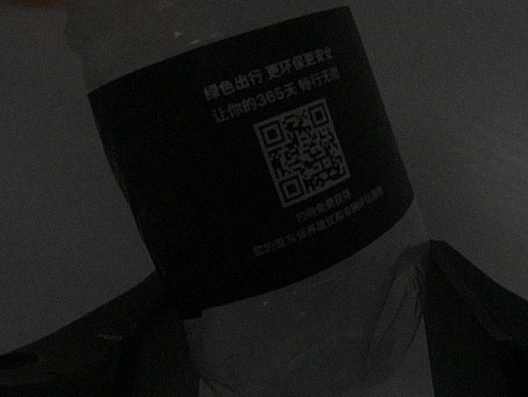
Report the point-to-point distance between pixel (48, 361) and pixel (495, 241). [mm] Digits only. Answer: 171
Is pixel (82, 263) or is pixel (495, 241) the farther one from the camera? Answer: pixel (82, 263)
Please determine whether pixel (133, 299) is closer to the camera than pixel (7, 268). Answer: yes
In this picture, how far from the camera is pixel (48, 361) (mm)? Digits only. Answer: 79
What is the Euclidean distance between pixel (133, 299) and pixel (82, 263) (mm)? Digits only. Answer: 157
